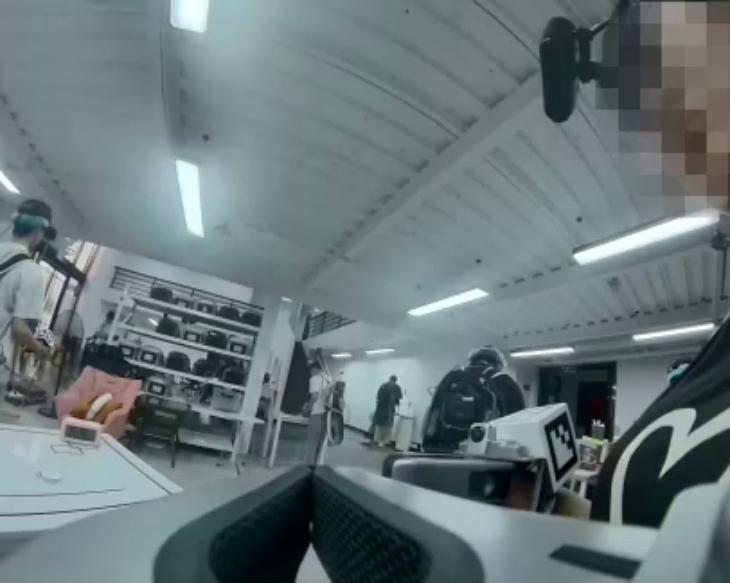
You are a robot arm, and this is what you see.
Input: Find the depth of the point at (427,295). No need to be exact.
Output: 407 centimetres.
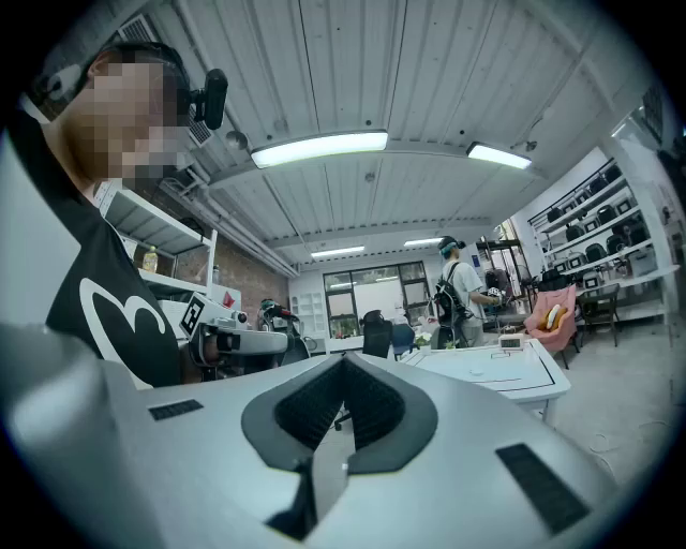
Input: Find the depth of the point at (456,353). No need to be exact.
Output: 80 centimetres.
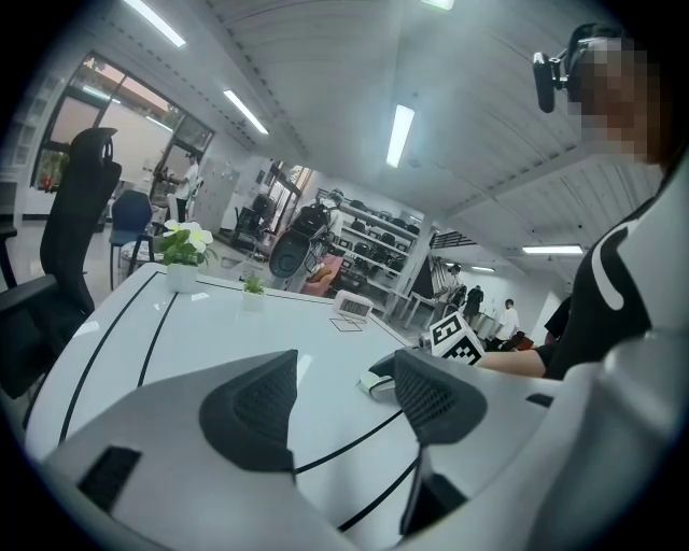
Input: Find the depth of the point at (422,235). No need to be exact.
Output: 350 centimetres.
